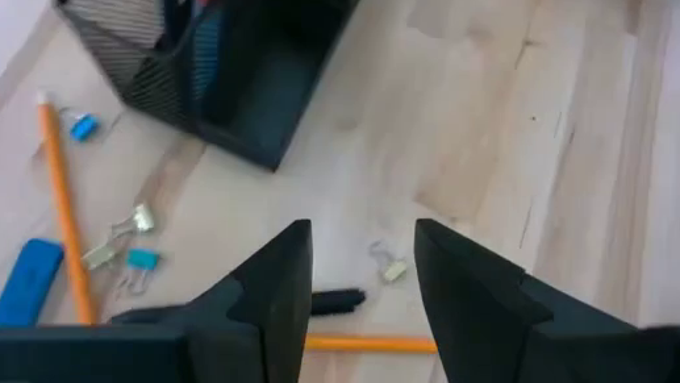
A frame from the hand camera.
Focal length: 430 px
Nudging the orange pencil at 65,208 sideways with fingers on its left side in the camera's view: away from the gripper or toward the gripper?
Toward the gripper.
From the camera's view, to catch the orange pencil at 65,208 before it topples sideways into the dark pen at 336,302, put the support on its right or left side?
Right.
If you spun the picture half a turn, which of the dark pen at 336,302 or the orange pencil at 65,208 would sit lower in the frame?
The orange pencil.
